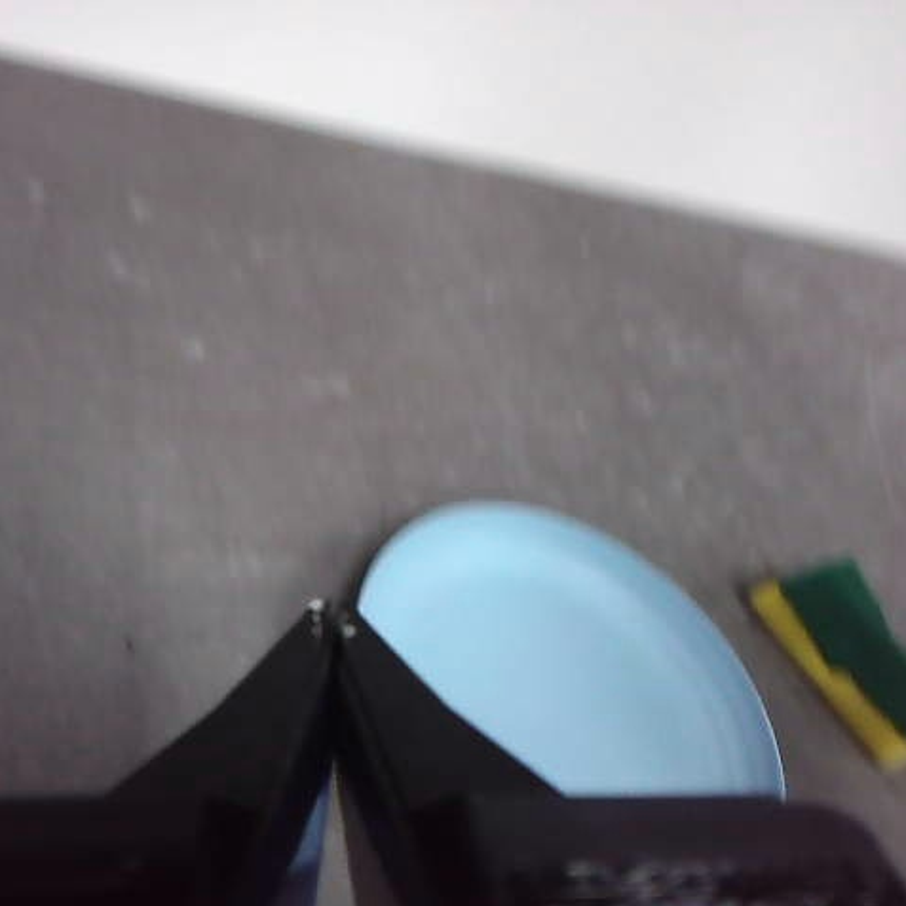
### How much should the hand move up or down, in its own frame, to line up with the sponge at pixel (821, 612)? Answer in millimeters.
170 mm down

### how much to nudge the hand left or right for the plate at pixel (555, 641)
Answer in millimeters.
109 mm right

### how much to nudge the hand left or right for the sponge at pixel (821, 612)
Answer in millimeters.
263 mm right

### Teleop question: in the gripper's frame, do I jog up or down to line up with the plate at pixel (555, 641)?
down

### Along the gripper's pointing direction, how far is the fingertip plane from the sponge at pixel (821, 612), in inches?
11.5 in

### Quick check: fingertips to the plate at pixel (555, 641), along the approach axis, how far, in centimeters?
24.7 cm

